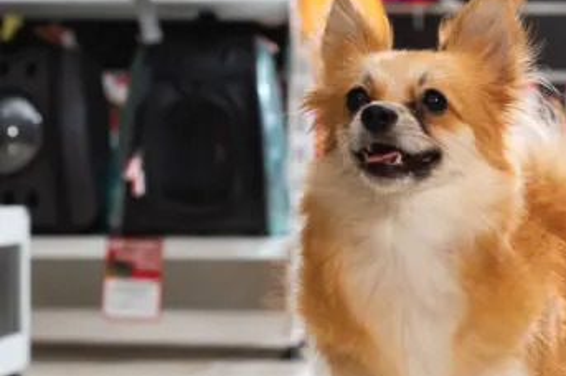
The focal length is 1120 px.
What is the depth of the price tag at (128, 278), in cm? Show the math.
Edge pixels: (131, 238), (131, 318)
Real size ≈ 23.4 cm
Size in the image = 318 - 238 = 80 px
Distance from the camera = focal length × real size / size in the image = 1120 × 23.4 / 80 = 327.6 cm
